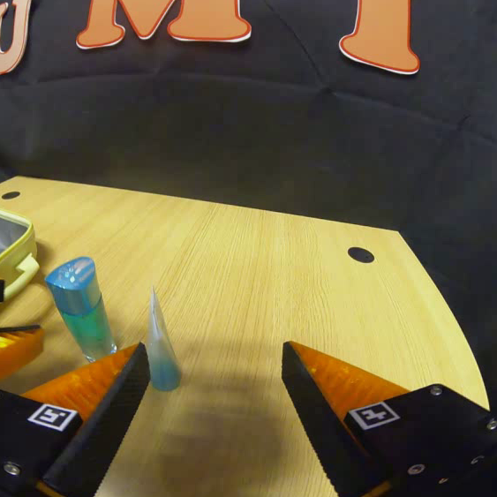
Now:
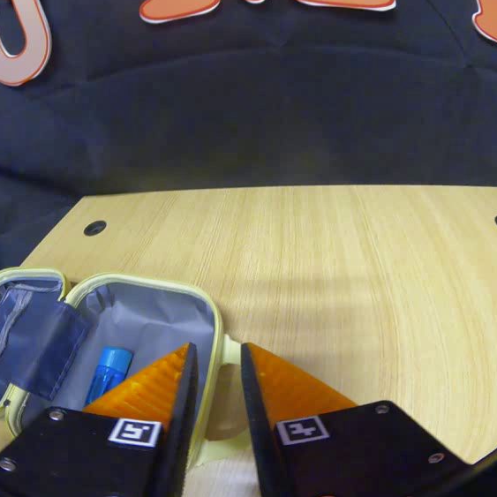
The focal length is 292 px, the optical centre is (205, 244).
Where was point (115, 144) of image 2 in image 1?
[44, 136]
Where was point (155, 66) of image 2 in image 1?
[79, 80]
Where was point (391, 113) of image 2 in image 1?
[249, 132]
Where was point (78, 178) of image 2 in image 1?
[13, 157]
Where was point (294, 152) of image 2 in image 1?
[165, 161]
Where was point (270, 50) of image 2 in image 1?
[153, 75]
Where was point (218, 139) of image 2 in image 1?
[111, 143]
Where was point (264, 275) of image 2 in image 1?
[89, 242]
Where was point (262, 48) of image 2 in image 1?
[148, 73]
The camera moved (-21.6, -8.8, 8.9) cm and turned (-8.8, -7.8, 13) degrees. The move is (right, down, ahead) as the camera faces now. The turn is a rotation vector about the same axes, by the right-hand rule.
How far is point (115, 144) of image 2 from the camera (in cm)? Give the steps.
In image 1: (44, 136)
Lens distortion: too large to triangulate
Depth ≈ 53.5 cm
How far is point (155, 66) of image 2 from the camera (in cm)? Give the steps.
In image 1: (79, 80)
Lens distortion: too large to triangulate
Depth ≈ 37.7 cm
